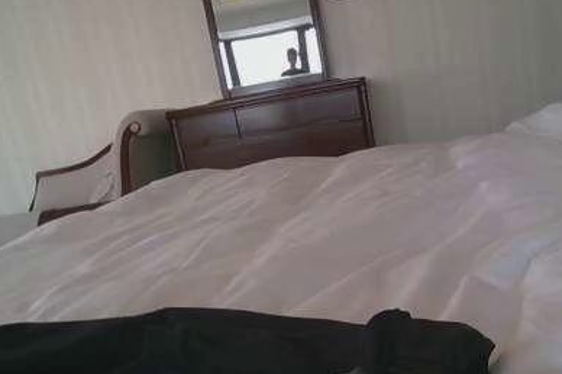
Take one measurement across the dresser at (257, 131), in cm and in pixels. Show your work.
Physical span ≈ 114.2 cm
Edge pixels: (176, 146), (370, 111)
Span in pixels = √((370 − 176)² + (146 − 111)²) = 197 px
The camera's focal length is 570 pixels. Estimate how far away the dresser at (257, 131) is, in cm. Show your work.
Distance from the camera = focal length × physical span ÷ span in pixels = 570 × 114.2 ÷ 197 = 330.4 cm
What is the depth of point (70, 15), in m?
3.605
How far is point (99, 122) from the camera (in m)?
3.777
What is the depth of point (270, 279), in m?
0.586
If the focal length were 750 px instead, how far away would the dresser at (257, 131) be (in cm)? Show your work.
Distance from the camera = focal length × physical span ÷ span in pixels = 750 × 114.2 ÷ 197 = 434.8 cm
